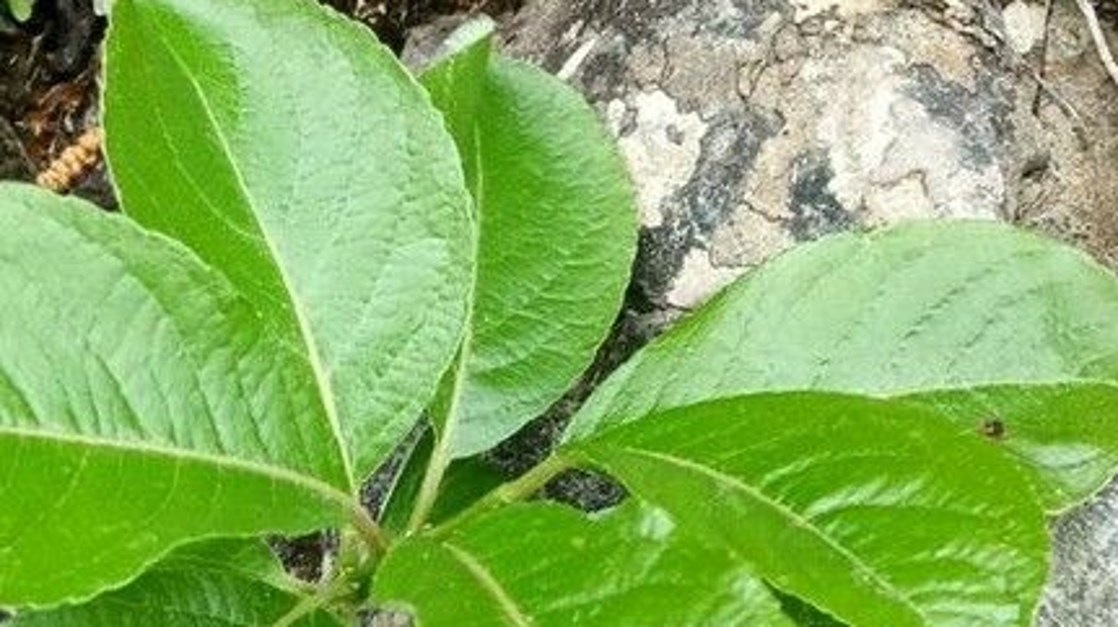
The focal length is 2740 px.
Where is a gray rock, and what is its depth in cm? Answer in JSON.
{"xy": [769, 79], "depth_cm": 36.1}
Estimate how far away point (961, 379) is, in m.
0.315
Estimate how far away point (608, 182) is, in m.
0.337
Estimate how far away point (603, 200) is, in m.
0.337
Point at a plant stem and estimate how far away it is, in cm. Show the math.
Position in the image: (512, 490)
Edges: (437, 532), (569, 457)
Span in the image = sqrt((569 - 437)**2 + (532 - 457)**2) = 152 px
Real span ~ 1.8 cm
Distance = focal length * real span / span in the image = 2740 * 1.8 / 152 = 32.4 cm
